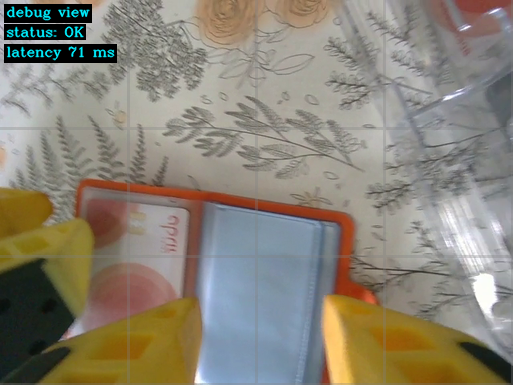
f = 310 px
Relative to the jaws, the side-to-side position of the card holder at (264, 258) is 0.2cm to the right.
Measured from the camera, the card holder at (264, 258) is 14.9cm away.
